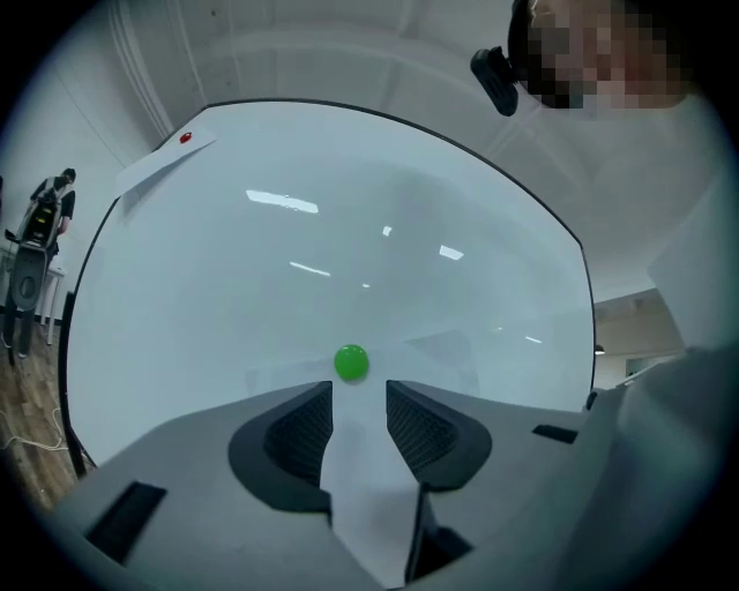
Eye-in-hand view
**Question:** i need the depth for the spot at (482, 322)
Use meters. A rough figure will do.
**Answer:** approximately 0.18 metres

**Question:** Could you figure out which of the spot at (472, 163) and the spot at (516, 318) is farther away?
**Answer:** the spot at (472, 163)

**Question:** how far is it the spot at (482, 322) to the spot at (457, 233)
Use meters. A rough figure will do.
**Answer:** approximately 0.12 metres

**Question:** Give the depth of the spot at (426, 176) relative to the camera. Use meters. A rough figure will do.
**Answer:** approximately 0.23 metres

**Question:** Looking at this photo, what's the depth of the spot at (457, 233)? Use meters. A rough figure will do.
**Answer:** approximately 0.21 metres

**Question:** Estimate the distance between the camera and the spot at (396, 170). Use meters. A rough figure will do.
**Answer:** approximately 0.22 metres

